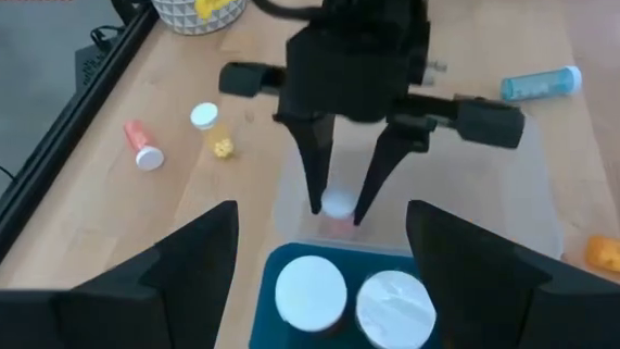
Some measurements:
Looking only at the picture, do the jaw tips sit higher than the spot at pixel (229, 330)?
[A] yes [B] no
A

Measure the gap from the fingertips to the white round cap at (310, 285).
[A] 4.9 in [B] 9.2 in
A

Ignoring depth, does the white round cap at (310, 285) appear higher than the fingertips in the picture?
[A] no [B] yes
A

